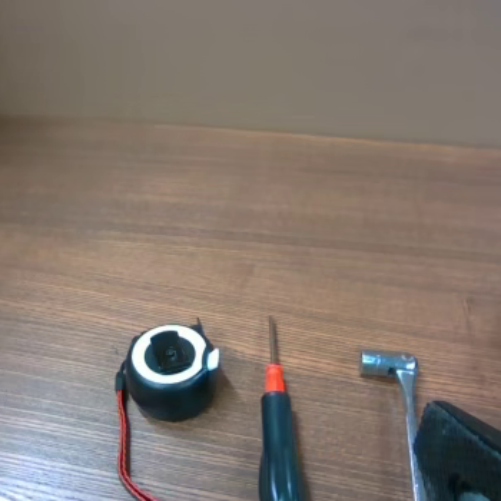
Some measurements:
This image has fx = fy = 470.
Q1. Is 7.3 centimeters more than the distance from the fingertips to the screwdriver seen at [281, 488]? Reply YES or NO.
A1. NO

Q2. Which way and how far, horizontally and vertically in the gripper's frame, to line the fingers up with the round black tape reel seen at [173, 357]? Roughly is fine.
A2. left: 2 centimeters, then down: 10 centimeters

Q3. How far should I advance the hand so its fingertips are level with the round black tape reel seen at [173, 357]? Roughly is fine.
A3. 15 centimeters

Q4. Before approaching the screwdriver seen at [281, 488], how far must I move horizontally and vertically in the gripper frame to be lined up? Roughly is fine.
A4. right: 4 centimeters, then down: 12 centimeters

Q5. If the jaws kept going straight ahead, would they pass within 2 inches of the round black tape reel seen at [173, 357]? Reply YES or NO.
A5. NO

